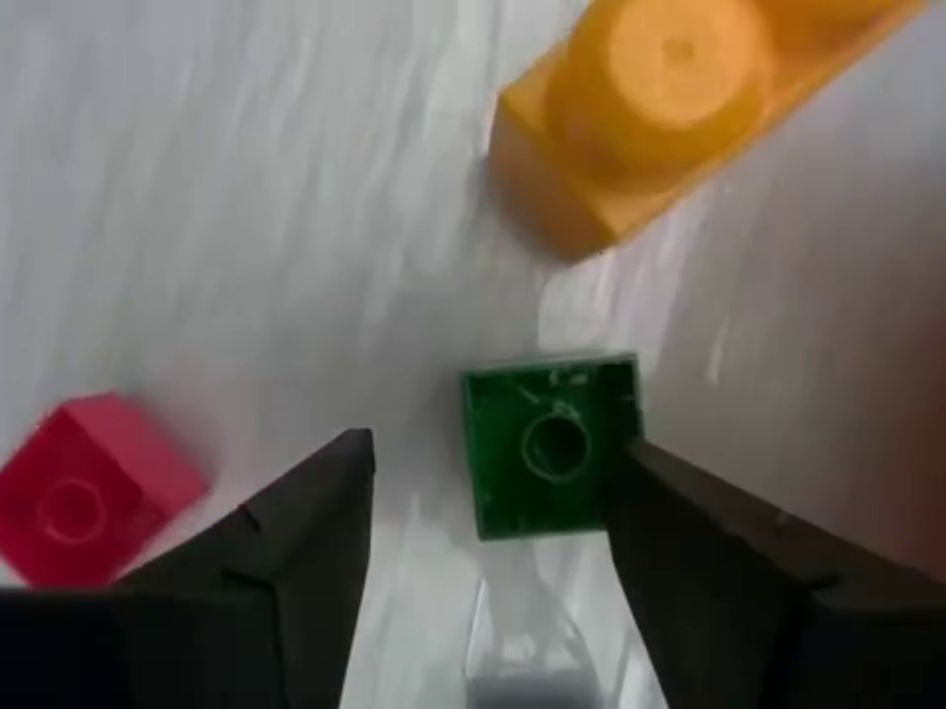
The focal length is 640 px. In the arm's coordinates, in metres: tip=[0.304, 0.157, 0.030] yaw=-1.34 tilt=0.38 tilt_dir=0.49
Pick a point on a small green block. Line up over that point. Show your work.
Small green block: at (552, 448)
Where the gripper would land: (491, 453)
Offset right in the image ≈ 0.012 m
Offset up in the image ≈ 0.001 m
Image right, in the arm's axes = (cos(yaw), sin(yaw)) = (cos(-1.34), sin(-1.34)) = (0.229, -0.973)
Image up, in the arm's axes = (-sin(yaw), cos(yaw)) = (0.973, 0.229)
Move = offset right × image right + offset up × image up = 0.012 × (0.229, -0.973) + 0.001 × (0.973, 0.229) = (0.004, -0.011) m
Goal = tip + move = (0.304, 0.157) + (0.004, -0.011) = (0.308, 0.146) m
Distance to move = √(0.004² + (-0.011)²) = 0.012 m
Lined up already (within 0.02 m)? 0.012 < 0.02, so yes
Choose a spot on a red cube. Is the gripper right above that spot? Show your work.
Red cube: at (87, 491)
Where the gripper would land: (491, 453)
Offset right in the image ≈ -0.078 m
Offset up in the image ≈ -0.007 m
Image right, in the arm's axes = (cos(yaw), sin(yaw)) = (cos(-1.34), sin(-1.34)) = (0.229, -0.973)
Image up, in the arm's axes = (-sin(yaw), cos(yaw)) = (0.973, 0.229)
Move = offset right × image right + offset up × image up = -0.078 × (0.229, -0.973) + (-0.007) × (0.973, 0.229) = (-0.025, 0.074) m
Goal = tip + move = (0.304, 0.157) + (-0.025, 0.074) = (0.279, 0.231) m
Distance to move = √((-0.025)² + 0.074²) = 0.078 m
Lined up (within 0.02 m)? 0.078 ≥ 0.02, so no
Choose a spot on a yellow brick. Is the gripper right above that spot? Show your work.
Yellow brick: at (682, 109)
Where the gripper would land: (491, 453)
Offset right in the image ≈ 0.025 m
Offset up in the image ≈ 0.051 m
Image right, in the arm's axes = (cos(yaw), sin(yaw)) = (cos(-1.34), sin(-1.34)) = (0.229, -0.973)
Image up, in the arm's axes = (-sin(yaw), cos(yaw)) = (0.973, 0.229)
Move = offset right × image right + offset up × image up = 0.025 × (0.229, -0.973) + 0.051 × (0.973, 0.229) = (0.055, -0.013) m
Goal = tip + move = (0.304, 0.157) + (0.055, -0.013) = (0.359, 0.144) m
Distance to move = √(0.055² + (-0.013)²) = 0.057 m
Lined up (within 0.02 m)? 0.057 ≥ 0.02, so no
